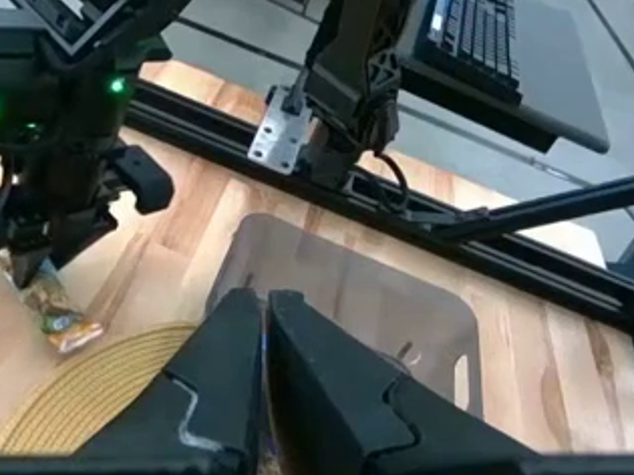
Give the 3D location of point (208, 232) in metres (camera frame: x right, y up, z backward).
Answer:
(-0.103, 0.005, -0.604)

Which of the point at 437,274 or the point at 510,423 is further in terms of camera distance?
the point at 437,274

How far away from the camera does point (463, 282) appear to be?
0.70 m

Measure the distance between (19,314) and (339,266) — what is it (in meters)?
0.25

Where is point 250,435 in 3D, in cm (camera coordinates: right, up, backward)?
(-0.7, -1.9, -6.3)

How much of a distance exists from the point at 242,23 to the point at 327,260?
2748 mm

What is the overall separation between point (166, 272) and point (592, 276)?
1.584 feet

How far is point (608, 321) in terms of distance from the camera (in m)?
0.75

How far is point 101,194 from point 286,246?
0.16 m

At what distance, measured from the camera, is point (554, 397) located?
2.066 feet

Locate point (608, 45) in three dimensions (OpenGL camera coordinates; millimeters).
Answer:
(1915, 1292, -4661)

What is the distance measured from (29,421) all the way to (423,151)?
239.0cm

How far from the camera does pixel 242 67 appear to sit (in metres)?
2.72

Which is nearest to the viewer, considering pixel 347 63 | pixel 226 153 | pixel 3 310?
pixel 3 310

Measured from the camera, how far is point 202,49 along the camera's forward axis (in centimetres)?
271.6

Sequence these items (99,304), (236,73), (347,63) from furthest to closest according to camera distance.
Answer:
(236,73), (347,63), (99,304)

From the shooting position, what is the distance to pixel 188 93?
75.6 cm

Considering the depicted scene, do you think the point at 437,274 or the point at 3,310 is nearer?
the point at 3,310

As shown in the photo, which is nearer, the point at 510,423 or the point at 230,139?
the point at 510,423

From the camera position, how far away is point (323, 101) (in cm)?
63.2

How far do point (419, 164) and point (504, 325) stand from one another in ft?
0.81

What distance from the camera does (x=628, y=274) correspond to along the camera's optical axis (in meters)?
0.83

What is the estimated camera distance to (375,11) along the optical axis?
0.55 metres
